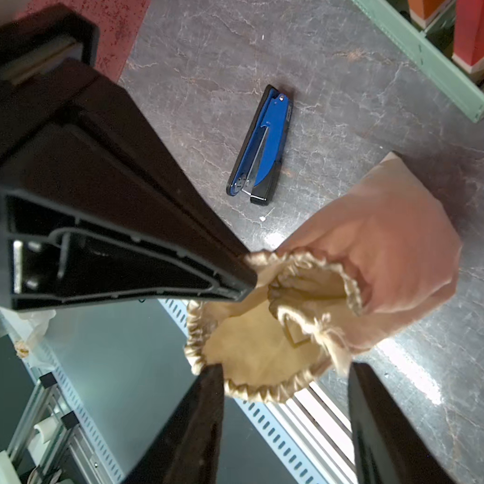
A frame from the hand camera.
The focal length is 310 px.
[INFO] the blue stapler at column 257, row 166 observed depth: 44.5 centimetres
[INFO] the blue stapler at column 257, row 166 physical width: 5.5 centimetres
